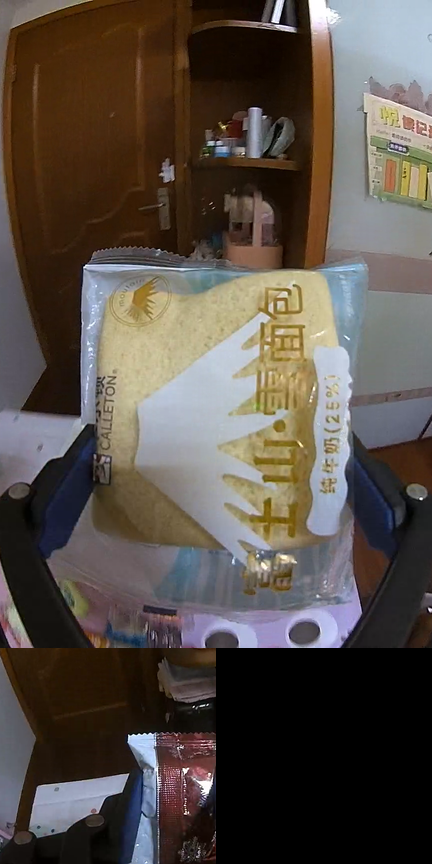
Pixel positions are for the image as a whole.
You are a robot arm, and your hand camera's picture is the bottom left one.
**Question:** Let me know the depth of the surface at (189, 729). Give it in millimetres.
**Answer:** It's roughly 1173 millimetres from the lens.

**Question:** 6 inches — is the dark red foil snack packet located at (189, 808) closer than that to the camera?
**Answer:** yes

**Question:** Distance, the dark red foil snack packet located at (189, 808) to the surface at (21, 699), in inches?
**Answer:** ~62.7 inches

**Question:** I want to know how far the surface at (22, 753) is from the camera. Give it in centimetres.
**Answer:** About 151.3 centimetres from the camera.

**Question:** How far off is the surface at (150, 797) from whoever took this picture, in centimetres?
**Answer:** It's 11.3 centimetres away.

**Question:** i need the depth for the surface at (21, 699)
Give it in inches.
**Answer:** Maybe 59.9 inches.

